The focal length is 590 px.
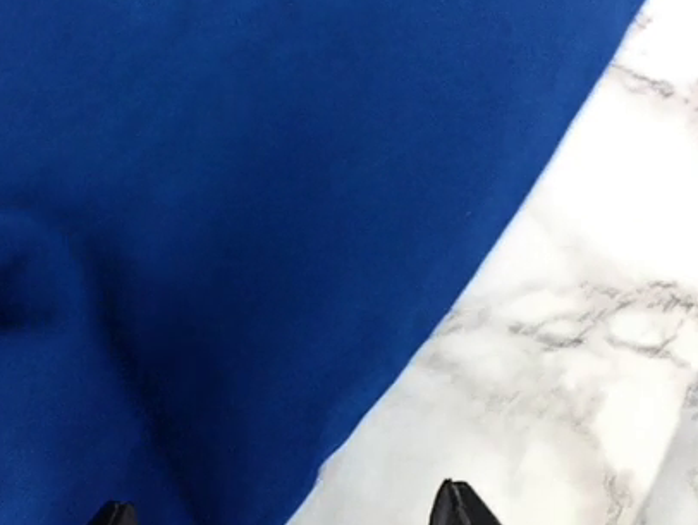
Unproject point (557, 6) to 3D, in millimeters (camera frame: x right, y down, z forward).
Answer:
(77, -89, 189)

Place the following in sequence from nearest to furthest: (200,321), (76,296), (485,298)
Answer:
(76,296) < (200,321) < (485,298)

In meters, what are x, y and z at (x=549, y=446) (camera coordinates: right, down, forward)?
(0.070, 0.063, 0.191)

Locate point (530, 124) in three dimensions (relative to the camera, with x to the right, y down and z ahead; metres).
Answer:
(0.061, -0.044, 0.187)

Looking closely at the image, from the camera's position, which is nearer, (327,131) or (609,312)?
(327,131)

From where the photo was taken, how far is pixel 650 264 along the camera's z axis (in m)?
0.20

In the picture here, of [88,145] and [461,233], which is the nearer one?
[88,145]

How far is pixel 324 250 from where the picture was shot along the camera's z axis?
6.73 inches

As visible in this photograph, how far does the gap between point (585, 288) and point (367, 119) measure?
0.306 feet

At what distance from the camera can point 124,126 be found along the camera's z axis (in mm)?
157

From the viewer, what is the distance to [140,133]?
0.16 m

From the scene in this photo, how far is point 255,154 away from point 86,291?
0.06m

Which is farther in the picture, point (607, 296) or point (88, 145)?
point (607, 296)

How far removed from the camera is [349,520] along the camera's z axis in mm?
175

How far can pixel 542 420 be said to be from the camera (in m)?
0.19

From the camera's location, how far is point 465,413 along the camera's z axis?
0.601 feet

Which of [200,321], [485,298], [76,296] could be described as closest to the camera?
[76,296]

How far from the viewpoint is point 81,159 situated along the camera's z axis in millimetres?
154

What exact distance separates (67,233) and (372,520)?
12.7cm

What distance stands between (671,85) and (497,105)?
0.08 metres

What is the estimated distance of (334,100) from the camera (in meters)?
0.17

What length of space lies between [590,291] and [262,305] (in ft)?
0.36

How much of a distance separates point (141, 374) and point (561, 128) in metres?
0.15
